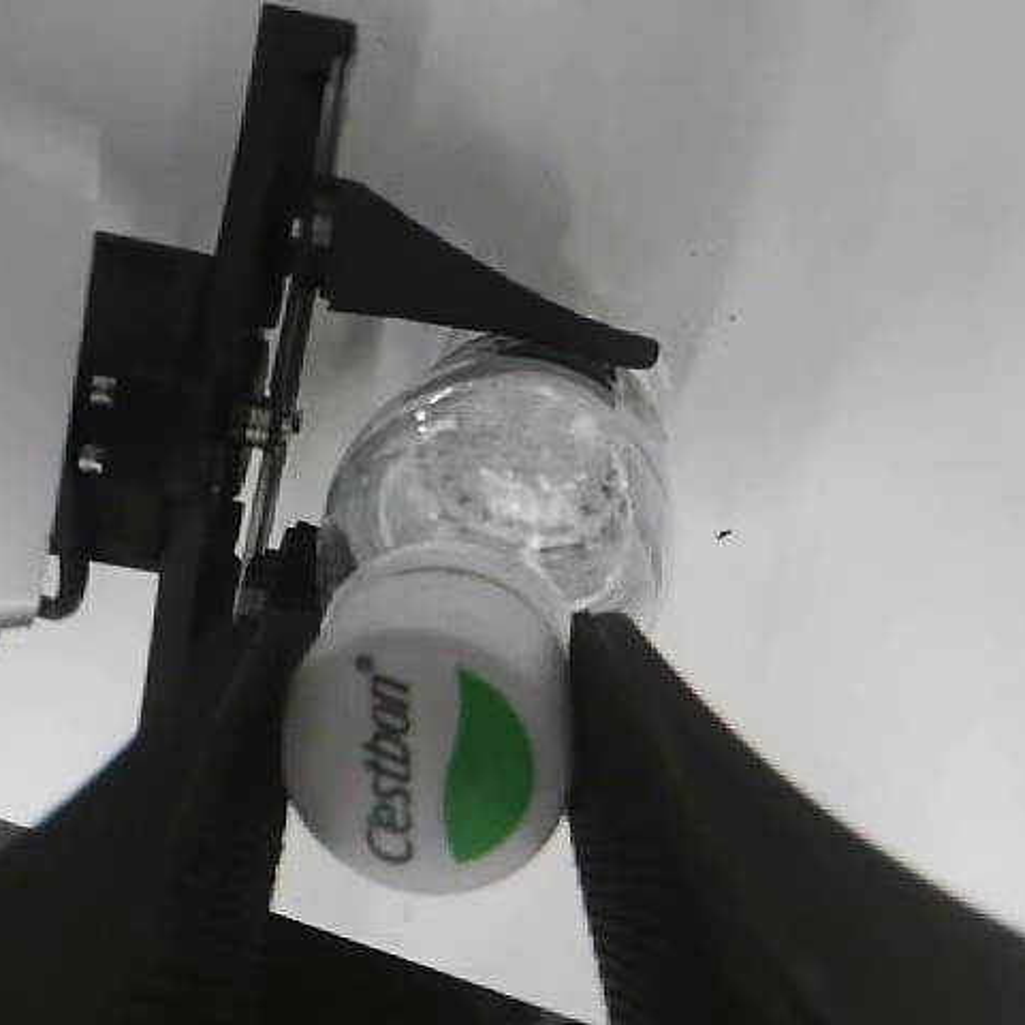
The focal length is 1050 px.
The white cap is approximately 2.8 cm in width.
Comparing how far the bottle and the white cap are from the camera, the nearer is the white cap.
